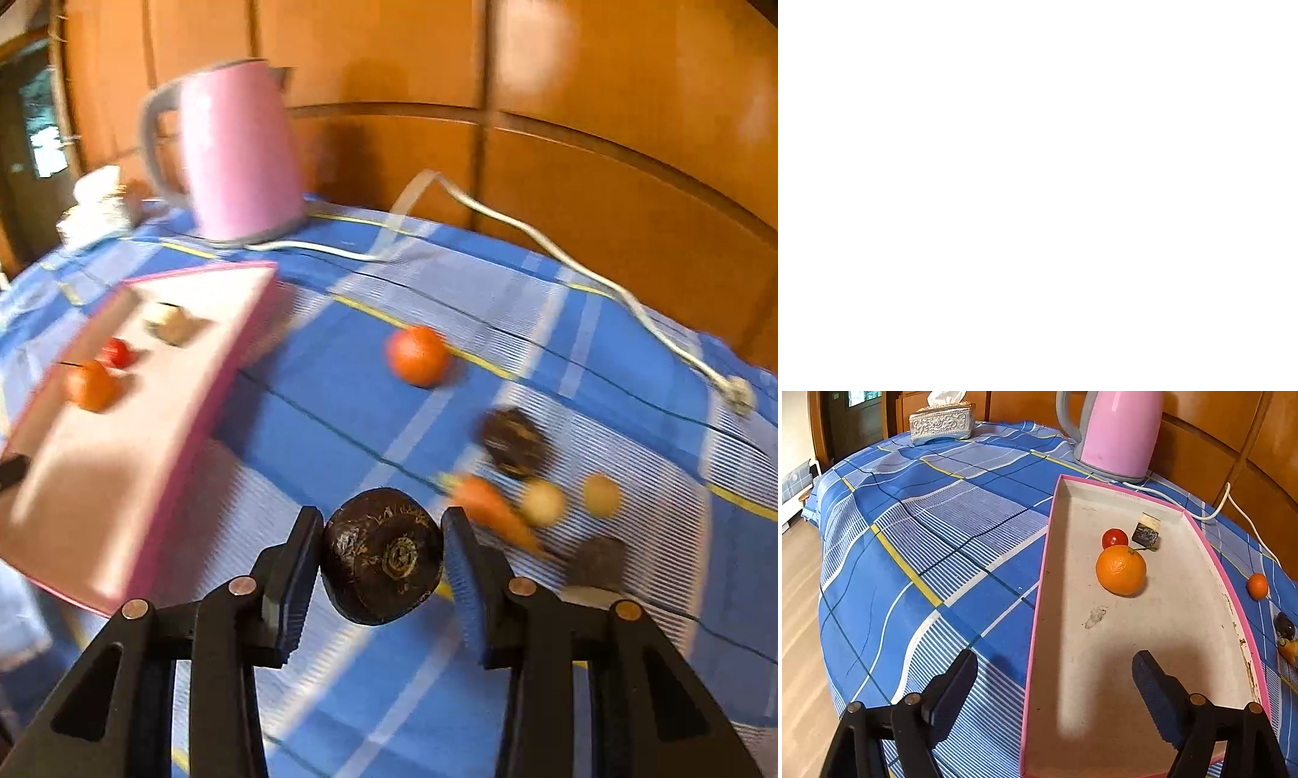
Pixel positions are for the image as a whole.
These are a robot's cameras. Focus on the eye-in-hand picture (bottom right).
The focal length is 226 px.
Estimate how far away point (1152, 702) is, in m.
0.081
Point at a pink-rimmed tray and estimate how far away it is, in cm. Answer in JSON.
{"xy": [1133, 646], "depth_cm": 15.3}
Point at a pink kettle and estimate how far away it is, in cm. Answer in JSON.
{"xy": [1114, 411], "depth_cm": 26.2}
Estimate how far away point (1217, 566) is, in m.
0.200
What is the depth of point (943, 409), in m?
0.373
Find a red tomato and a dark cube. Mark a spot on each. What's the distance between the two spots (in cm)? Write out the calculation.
Red tomato: at (1114, 539), depth: about 19.7 cm
Dark cube: at (1146, 532), depth: about 21.5 cm
Offset across the image: about 4.2 cm
Depth offset = 21.5 - 19.7 = 1.8 cm
Distance = sqrt(offset across the image^2 + depth offset^2) = sqrt(4.2^2 + 1.8^2) = 4.6 cm
